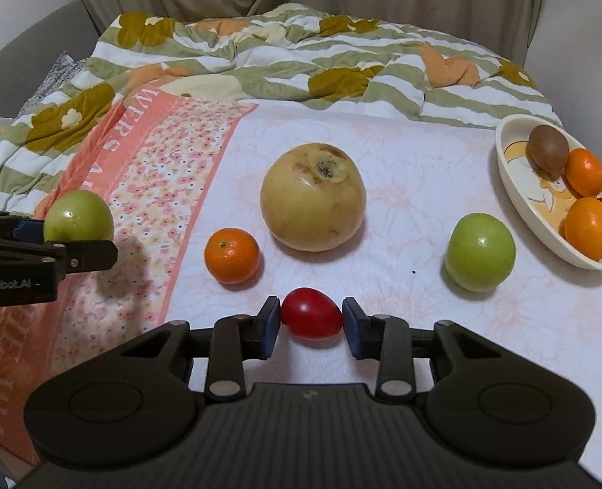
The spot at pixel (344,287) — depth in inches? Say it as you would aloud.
Eight inches
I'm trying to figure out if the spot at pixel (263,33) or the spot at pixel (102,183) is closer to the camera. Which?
The spot at pixel (102,183)
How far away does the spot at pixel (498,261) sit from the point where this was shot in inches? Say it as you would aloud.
Six inches
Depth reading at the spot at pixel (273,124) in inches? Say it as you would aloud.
Eleven inches
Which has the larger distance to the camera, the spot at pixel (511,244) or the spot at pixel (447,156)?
The spot at pixel (447,156)
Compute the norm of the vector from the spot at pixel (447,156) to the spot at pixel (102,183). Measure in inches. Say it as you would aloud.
Fourteen inches
